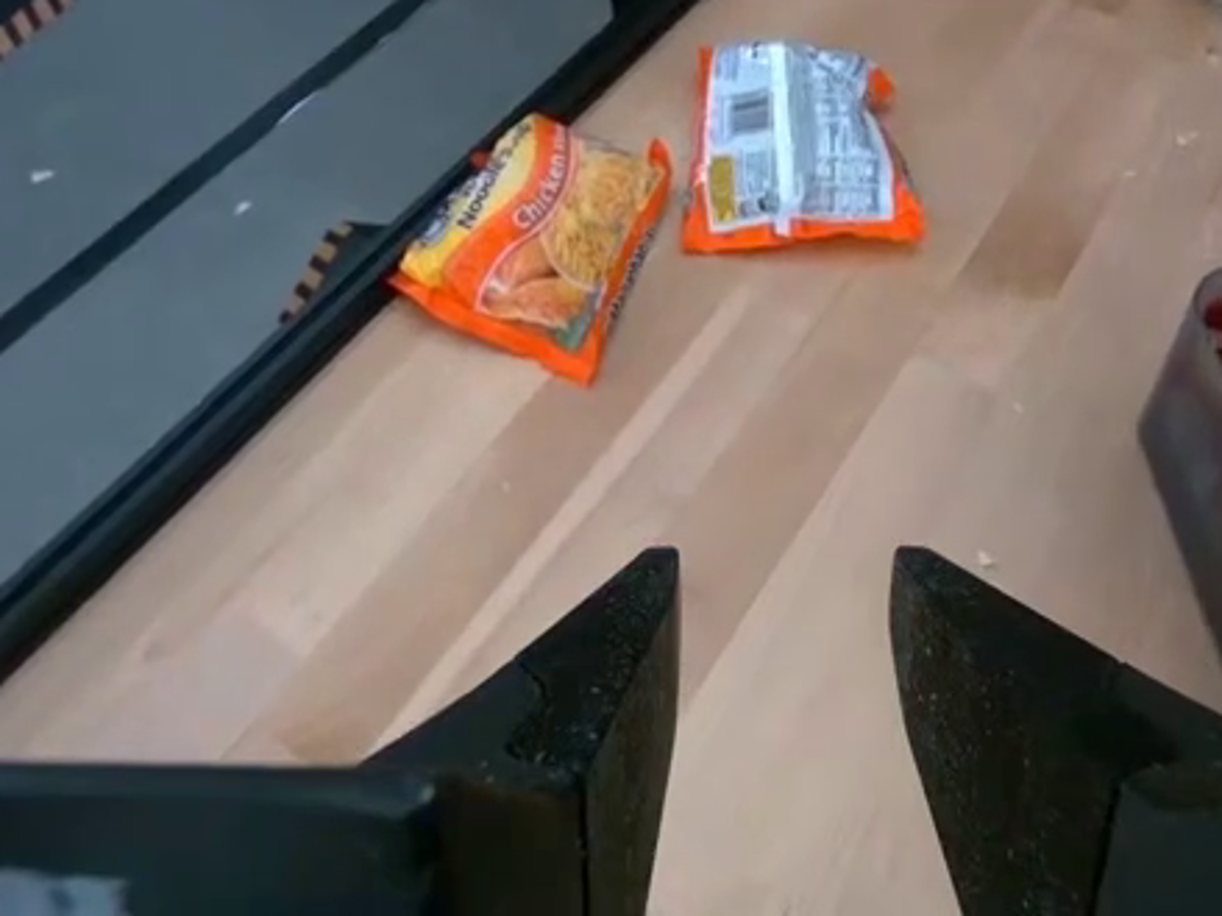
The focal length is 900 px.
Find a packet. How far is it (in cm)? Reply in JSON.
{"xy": [797, 179], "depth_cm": 46.6}
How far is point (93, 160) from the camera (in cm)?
177.0
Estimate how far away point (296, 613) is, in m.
0.372
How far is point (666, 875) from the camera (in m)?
0.317
